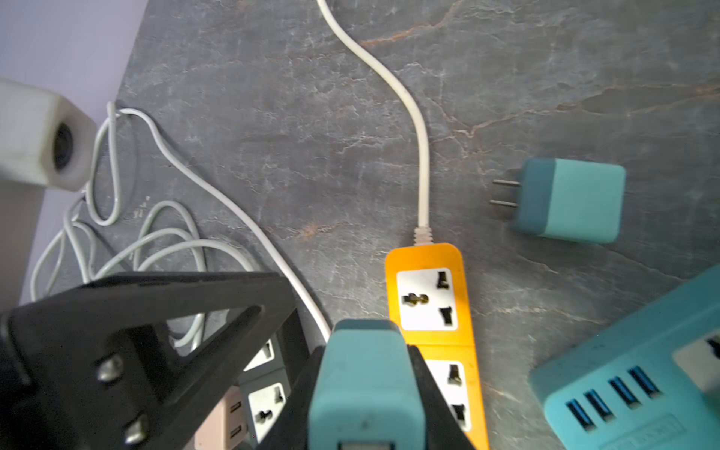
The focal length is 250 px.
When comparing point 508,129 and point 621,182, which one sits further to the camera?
point 508,129

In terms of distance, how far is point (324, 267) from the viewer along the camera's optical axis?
22.1cm

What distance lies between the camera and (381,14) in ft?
0.763

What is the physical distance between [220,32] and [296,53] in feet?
0.446

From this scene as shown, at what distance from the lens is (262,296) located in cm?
11.3

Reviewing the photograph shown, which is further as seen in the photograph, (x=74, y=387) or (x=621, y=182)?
(x=621, y=182)

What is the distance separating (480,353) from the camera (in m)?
0.169

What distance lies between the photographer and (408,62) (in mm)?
216

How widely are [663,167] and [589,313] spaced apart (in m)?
0.090

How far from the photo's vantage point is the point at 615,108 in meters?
0.159

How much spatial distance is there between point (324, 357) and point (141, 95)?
47.9 cm

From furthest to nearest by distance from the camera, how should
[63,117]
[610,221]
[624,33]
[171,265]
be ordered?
[171,265] > [624,33] > [610,221] > [63,117]

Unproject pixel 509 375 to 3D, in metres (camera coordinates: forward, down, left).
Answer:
(0.161, 0.095, -0.093)

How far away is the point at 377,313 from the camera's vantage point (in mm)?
198

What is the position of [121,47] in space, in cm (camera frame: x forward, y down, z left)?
(41.5, -26.1, 39.8)

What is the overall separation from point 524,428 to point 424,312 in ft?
0.297

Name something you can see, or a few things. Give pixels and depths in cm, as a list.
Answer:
- loose teal plug [568,201]: 13.9 cm
- orange strip [432,300]: 15.5 cm

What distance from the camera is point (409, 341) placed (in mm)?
157
